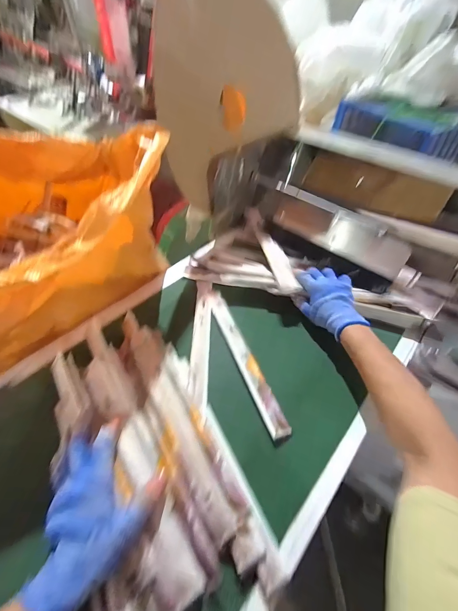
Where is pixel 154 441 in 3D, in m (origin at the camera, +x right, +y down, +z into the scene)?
(-0.086, 0.157, 0.335)

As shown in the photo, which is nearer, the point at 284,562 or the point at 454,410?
the point at 284,562

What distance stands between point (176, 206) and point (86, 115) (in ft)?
3.065

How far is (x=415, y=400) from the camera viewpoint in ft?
1.014

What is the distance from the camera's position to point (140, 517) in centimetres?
27.2

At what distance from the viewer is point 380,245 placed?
0.519 m

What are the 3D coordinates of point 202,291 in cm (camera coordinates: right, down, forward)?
(-4.8, -2.6, 53.4)

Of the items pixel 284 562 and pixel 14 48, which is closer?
pixel 284 562

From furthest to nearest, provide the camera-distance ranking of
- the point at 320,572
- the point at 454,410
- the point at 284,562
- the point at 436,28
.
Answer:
the point at 436,28
the point at 320,572
the point at 454,410
the point at 284,562

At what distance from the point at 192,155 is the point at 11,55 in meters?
1.879

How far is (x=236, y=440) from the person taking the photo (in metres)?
0.389

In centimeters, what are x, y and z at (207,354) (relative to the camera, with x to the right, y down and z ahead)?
(-3.3, 7.4, 44.2)

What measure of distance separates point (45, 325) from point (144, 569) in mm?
367

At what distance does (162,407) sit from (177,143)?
499mm

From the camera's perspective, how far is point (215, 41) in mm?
531

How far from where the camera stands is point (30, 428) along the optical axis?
14.45 inches

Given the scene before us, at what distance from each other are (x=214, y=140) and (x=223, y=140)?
2.2 centimetres

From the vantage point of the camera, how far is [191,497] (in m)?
0.303

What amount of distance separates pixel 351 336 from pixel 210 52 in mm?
564

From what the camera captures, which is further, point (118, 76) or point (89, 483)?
point (118, 76)

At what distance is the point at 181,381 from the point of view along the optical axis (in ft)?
1.306

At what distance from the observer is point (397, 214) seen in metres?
0.593

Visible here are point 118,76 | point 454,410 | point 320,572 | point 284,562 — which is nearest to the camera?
point 284,562
